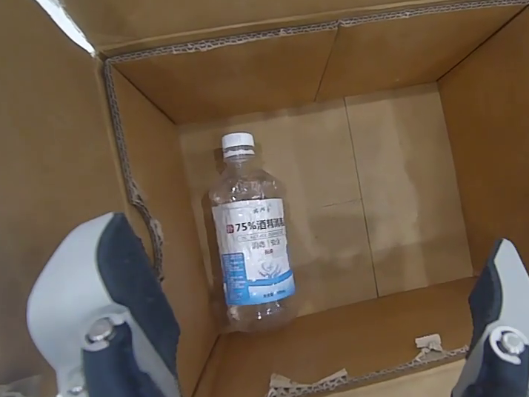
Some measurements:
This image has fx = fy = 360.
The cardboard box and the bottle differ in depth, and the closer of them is the cardboard box.
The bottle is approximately 62 mm in width.
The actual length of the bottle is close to 180 mm.
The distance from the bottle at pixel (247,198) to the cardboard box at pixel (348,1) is 175 mm.
